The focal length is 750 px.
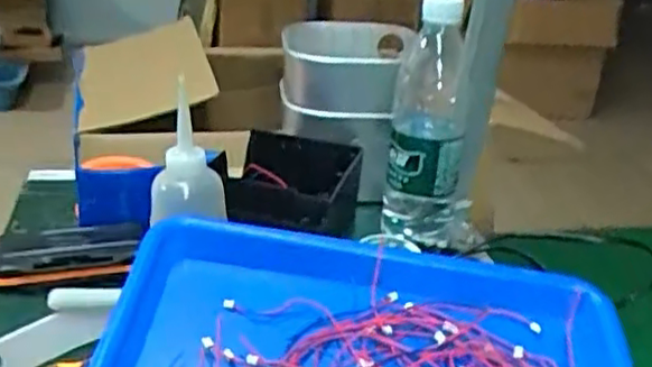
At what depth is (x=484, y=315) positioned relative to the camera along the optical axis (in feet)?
1.750

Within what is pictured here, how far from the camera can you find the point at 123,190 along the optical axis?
664mm

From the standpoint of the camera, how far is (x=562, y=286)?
0.541 metres

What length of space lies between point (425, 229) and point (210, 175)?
0.215 metres

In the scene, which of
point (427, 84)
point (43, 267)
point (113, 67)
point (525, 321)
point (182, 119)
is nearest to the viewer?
point (525, 321)

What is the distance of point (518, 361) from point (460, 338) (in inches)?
1.56

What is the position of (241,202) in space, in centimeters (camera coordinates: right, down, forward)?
(-7.3, 1.6, 64.5)

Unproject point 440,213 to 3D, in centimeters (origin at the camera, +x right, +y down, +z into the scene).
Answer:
(10.2, 2.7, 66.9)

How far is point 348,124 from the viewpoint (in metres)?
0.702

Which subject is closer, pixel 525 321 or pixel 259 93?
pixel 525 321

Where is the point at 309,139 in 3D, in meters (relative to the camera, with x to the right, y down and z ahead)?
(-0.016, -0.042, 0.724)

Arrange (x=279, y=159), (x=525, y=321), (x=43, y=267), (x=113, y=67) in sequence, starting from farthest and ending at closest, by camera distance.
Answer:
(x=113, y=67) > (x=279, y=159) > (x=43, y=267) > (x=525, y=321)

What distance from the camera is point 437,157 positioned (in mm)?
622

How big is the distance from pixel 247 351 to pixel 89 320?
122 millimetres

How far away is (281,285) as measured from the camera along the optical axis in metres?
0.552

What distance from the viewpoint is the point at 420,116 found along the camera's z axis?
650 millimetres

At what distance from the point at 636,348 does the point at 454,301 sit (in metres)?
0.501

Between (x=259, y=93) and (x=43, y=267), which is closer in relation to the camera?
(x=43, y=267)

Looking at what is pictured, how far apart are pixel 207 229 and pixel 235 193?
0.106 meters

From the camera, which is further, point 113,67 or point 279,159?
point 113,67

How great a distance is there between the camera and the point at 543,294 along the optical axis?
0.540 meters

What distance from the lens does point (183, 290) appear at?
54.7 cm

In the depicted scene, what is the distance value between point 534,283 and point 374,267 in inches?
4.53
